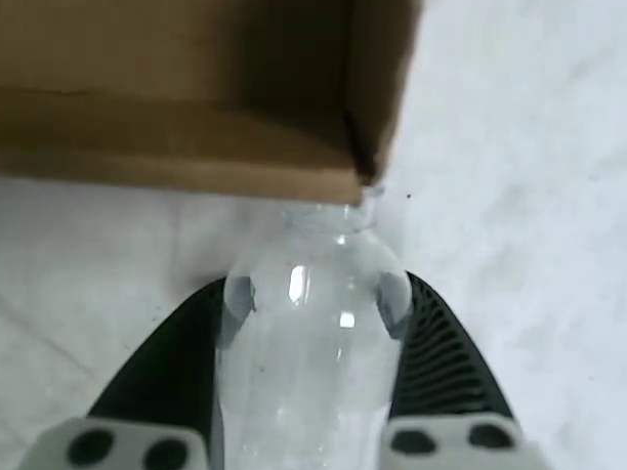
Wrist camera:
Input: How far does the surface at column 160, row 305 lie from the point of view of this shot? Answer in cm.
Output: 13.1
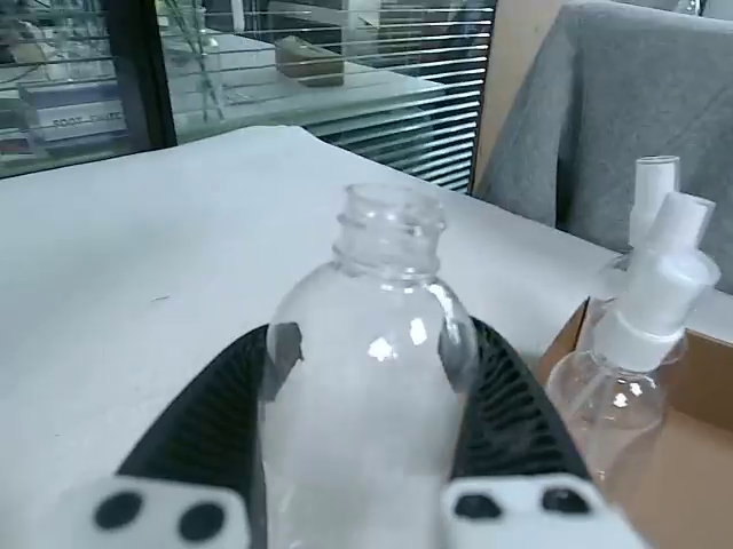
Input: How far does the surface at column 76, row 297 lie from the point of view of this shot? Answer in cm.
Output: 41.0
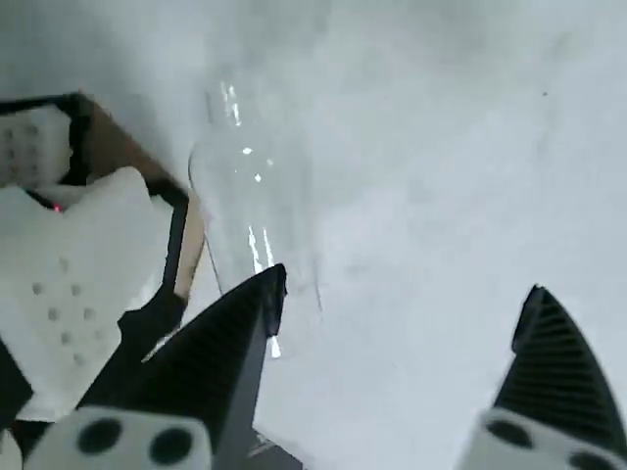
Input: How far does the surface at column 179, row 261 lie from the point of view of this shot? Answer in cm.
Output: 22.3
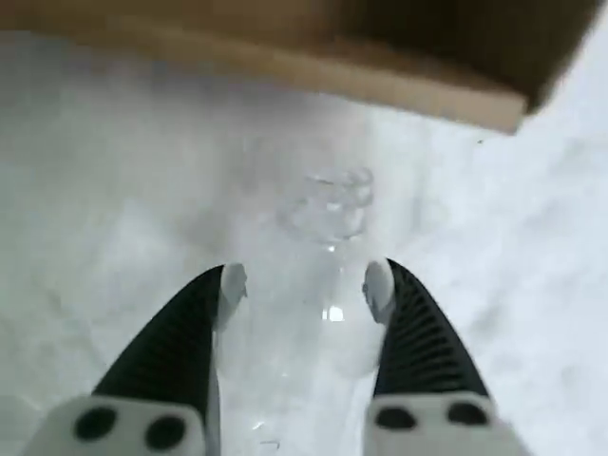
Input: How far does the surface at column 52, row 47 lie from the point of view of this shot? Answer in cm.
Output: 11.3
